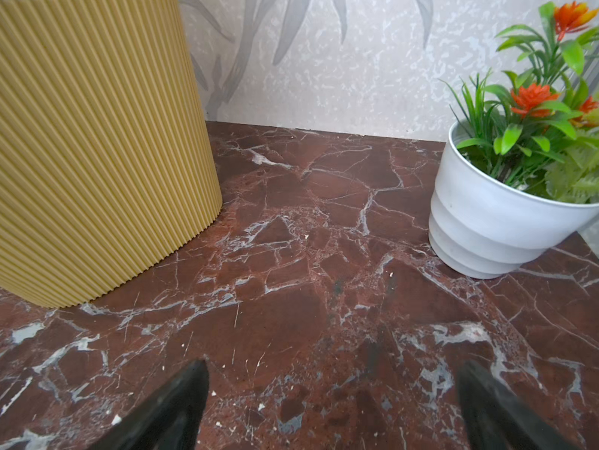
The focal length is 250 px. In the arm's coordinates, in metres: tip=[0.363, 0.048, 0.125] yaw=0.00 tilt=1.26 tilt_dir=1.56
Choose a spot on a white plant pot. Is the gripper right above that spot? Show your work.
White plant pot: pixel (484, 218)
Where the gripper would land: (319, 431)
Gap right in the picture ≈ 0.129 m
Gap up in the picture ≈ 0.116 m
Picture right, in the arm's axes = (cos(yaw), sin(yaw)) = (cos(0.00), sin(0.00)) = (1.000, 0.000)
Picture up, in the arm's axes = (-sin(yaw), cos(yaw)) = (0.000, 1.000)
Move = gap right * picture right + gap up * picture up = 0.129 * (1.000, 0.000) + 0.116 * (0.000, 1.000) = (0.129, 0.116) m
Target = tip + move = (0.363, 0.048) + (0.129, 0.116) = (0.492, 0.164) m
Distance to move = sqrt(0.129^2 + 0.116^2) = 0.173 m
Lined up (within 0.02 m)? 0.173 >= 0.02, so no
